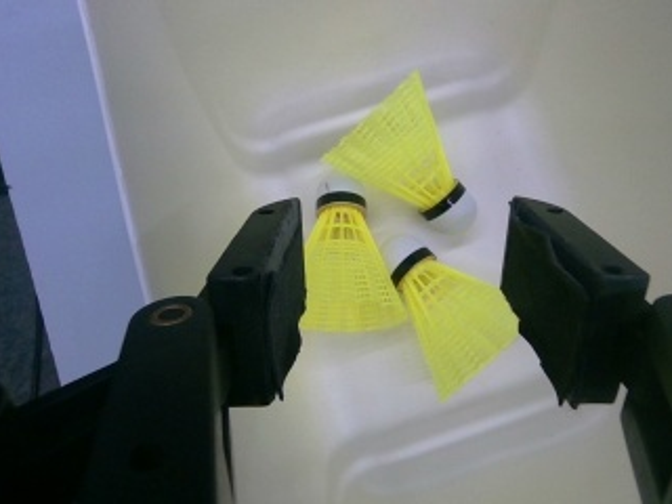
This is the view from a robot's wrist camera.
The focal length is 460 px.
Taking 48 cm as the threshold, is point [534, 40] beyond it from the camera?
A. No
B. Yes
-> A
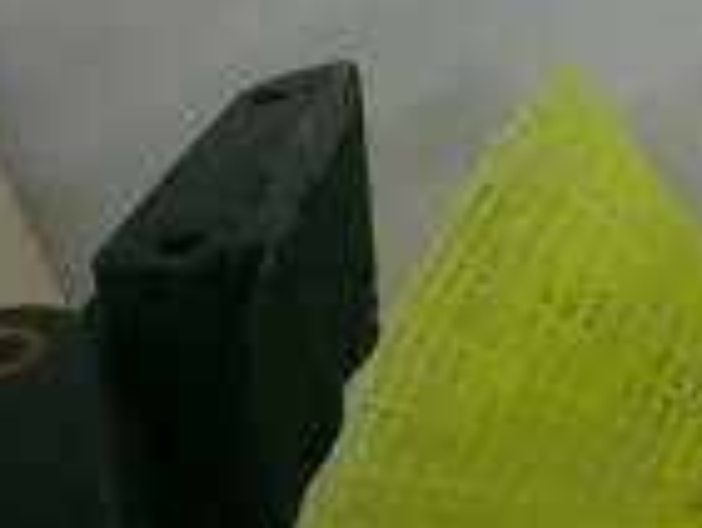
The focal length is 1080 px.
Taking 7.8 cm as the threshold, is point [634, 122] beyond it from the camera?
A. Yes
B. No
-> A
